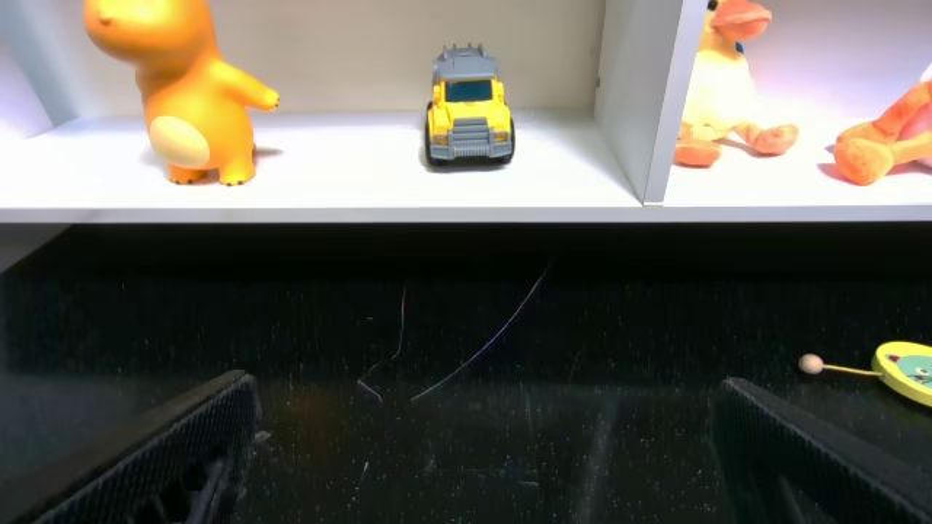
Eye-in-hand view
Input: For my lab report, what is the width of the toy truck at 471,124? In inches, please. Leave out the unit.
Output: 2.1
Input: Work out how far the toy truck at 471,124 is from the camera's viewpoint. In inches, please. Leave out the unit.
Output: 12.5
